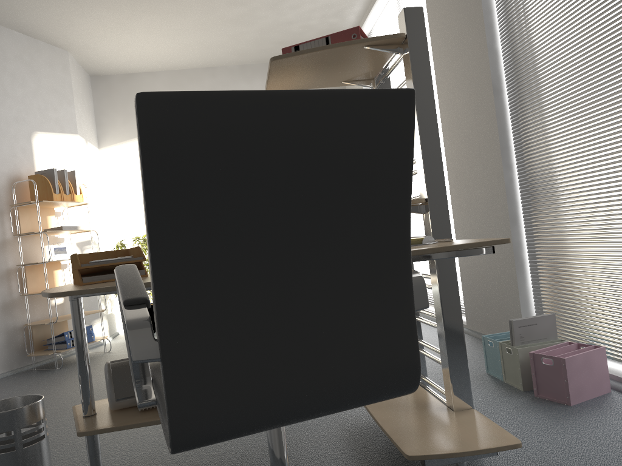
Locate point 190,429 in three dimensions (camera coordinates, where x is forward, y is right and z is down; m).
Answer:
(0.90, -0.20, 0.33)

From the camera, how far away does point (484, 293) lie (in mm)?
3494

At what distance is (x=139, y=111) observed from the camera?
80cm

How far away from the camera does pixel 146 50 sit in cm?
569

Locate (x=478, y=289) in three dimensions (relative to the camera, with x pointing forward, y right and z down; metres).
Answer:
(3.57, 1.11, 0.38)

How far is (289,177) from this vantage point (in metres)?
0.91

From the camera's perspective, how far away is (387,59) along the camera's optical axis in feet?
6.95

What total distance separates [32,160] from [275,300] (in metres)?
4.69

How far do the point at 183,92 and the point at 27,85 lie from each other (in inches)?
192

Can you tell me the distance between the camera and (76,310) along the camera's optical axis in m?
1.86

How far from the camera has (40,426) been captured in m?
1.79

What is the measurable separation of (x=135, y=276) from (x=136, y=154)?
18.2 ft

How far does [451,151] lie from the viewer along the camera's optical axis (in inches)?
147

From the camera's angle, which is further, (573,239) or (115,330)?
(115,330)

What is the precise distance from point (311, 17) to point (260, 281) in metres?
4.96

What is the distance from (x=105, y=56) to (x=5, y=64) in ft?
3.84

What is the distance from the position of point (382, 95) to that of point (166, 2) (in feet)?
14.2

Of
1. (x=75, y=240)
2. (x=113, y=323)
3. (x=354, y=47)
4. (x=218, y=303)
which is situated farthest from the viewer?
(x=113, y=323)

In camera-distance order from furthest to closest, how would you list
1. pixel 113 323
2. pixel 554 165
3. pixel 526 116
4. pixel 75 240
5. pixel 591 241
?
pixel 113 323 > pixel 75 240 > pixel 526 116 > pixel 554 165 > pixel 591 241

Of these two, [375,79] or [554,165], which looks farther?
[554,165]

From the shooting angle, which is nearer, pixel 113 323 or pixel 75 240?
pixel 75 240

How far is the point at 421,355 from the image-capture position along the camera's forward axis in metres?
2.35

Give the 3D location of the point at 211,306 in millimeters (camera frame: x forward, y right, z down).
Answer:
(905, -167, 123)
